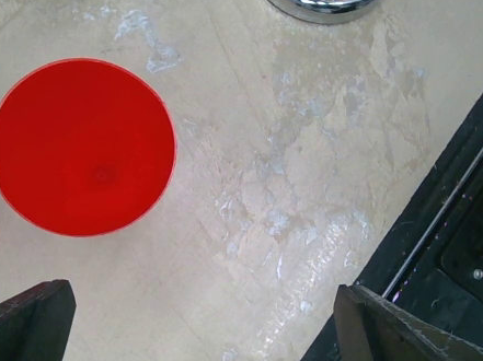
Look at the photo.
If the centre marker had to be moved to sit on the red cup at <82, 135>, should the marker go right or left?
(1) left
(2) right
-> (1) left
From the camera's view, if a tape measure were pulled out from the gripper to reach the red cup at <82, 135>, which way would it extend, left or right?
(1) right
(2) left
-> (2) left
